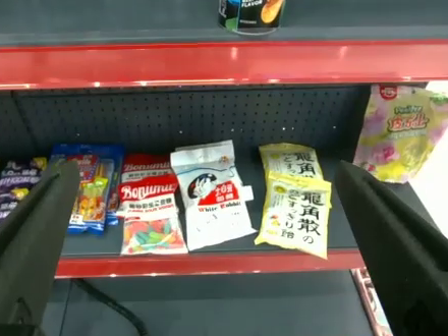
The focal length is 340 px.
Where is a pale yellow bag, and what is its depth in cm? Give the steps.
Pixel: (406, 128)
Edges: (363, 124), (437, 142)
Size in the image = √((437 - 363)² + (142 - 124)²) = 76 px
Actual size ≈ 15.3 cm
Distance from the camera = focal length × actual size / size in the image = 340 × 15.3 / 76 = 68.4 cm
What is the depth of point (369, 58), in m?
0.33
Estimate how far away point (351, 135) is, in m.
0.79
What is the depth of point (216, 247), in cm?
64.6
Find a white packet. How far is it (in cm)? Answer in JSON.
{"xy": [206, 193], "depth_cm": 68.3}
